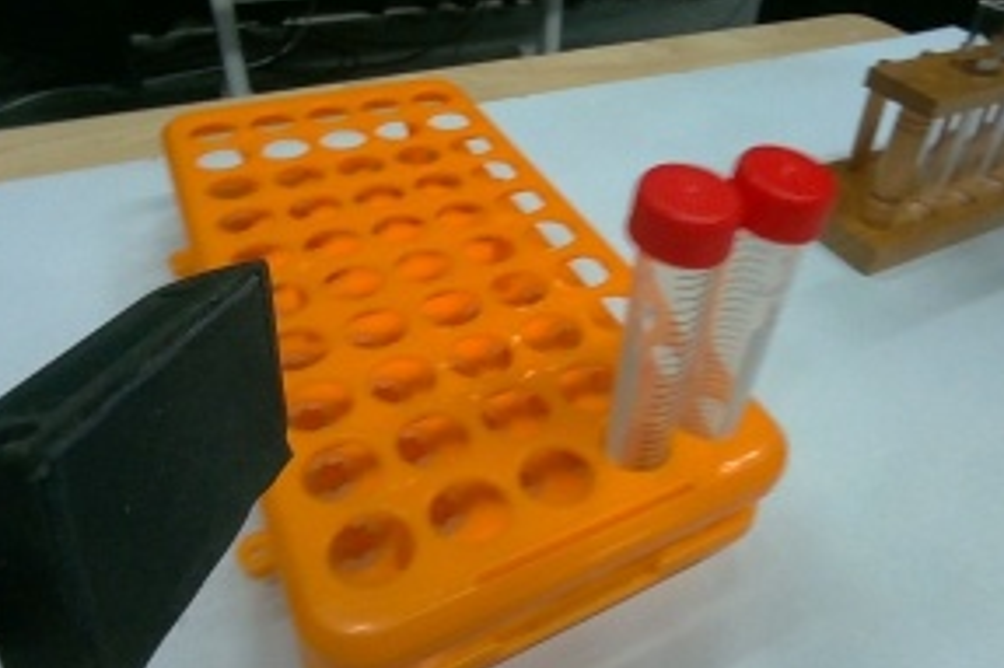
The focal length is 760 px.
[request] Which side edge, left or right, would the red cap at (687, 201) leave the frame through if it took the shortest horizontal path out?
Options: left | right
[reply] right
[request] Is the red cap at (687, 201) closest to the left or right edge of the photo?
Options: right | left
[reply] right
